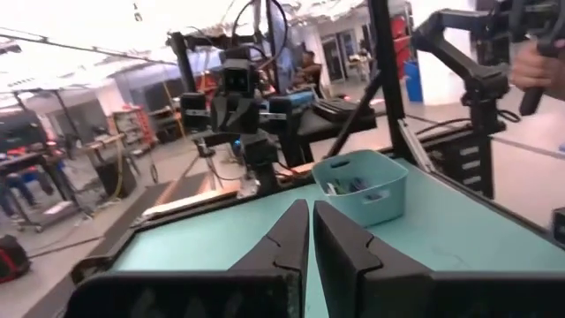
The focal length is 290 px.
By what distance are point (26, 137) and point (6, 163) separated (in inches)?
16.23

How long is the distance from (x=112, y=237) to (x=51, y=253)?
2.213 ft

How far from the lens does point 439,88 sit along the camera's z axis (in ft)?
12.752

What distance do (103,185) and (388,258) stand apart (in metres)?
5.297

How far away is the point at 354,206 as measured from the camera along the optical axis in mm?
523

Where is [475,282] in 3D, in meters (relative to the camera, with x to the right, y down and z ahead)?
(0.023, 0.015, 0.034)

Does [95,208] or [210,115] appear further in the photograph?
[95,208]

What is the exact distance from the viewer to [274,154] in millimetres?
728

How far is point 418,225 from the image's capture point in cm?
53.2

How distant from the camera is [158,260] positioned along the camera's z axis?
634mm

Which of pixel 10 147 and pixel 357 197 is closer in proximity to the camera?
pixel 357 197

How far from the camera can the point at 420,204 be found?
601 millimetres

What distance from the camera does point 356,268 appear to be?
60 mm

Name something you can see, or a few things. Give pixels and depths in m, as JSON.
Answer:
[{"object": "bin", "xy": [366, 199], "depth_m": 0.523}]

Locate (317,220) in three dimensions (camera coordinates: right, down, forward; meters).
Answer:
(0.010, 0.018, 0.091)

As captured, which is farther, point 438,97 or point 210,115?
point 438,97

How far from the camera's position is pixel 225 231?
2.265ft

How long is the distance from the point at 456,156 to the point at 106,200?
499.4 centimetres
